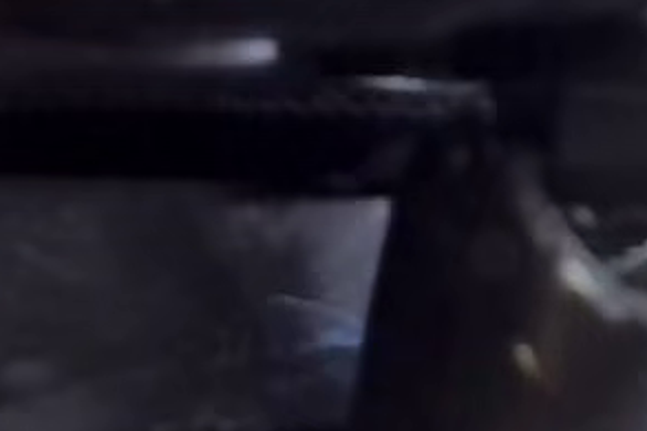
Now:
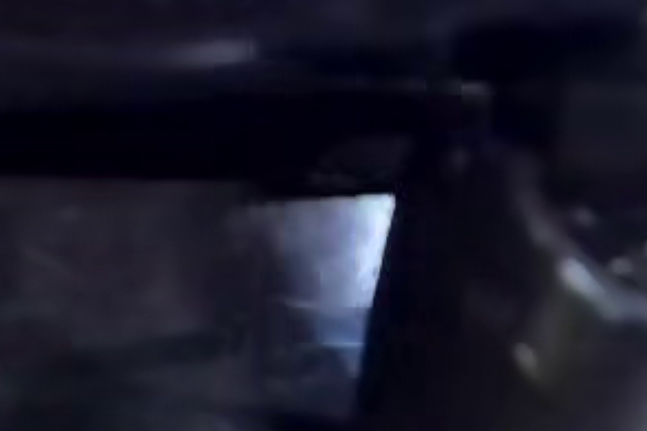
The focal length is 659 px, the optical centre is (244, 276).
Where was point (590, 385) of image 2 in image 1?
on the gripper
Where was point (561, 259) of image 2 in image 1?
on the gripper
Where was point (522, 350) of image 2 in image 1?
on the gripper
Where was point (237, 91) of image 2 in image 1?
on the gripper
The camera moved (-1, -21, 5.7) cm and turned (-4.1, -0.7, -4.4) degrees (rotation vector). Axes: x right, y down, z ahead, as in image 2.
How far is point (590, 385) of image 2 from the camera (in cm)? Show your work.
Same point in image 1: it moves with the camera, so can't triangulate
Depth ≈ 4.9 cm
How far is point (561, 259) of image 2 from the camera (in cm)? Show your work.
Same point in image 1: it moves with the camera, so can't triangulate
Depth ≈ 4.8 cm
